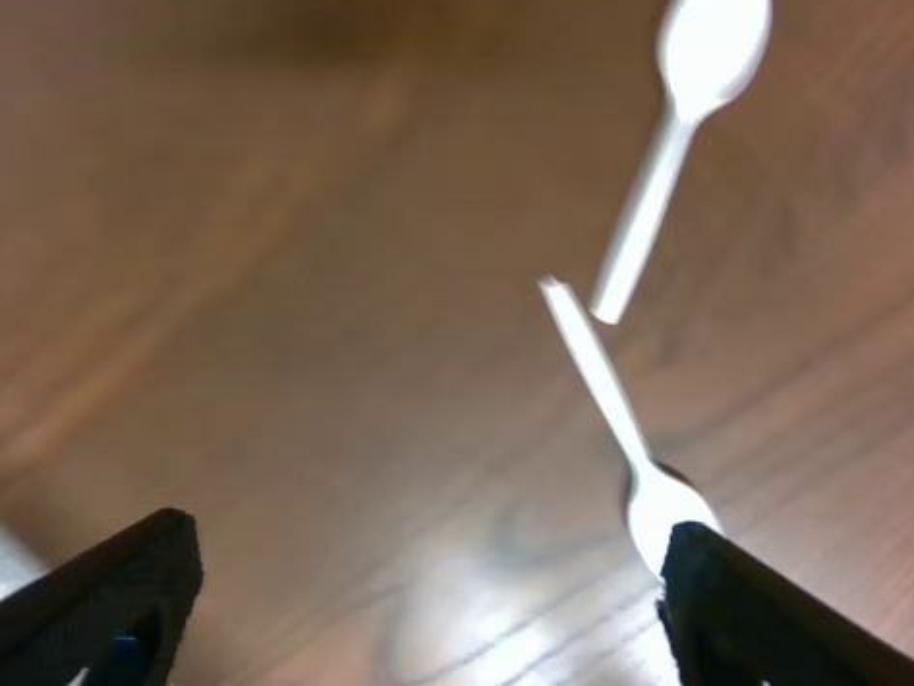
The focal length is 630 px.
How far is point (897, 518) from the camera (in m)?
0.30
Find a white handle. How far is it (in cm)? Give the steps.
Pixel: (632, 242)
Edges: (603, 319), (679, 120)
Size in the image = √((679 − 603)² + (319 − 120)²) = 213 px
Actual size ≈ 10.0 cm
Depth = focal length × actual size ÷ size in the image = 630 × 10.0 ÷ 213 = 29.6 cm
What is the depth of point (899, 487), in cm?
29.7
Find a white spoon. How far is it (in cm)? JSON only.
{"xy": [717, 20], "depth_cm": 29.0}
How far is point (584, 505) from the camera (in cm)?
31.5
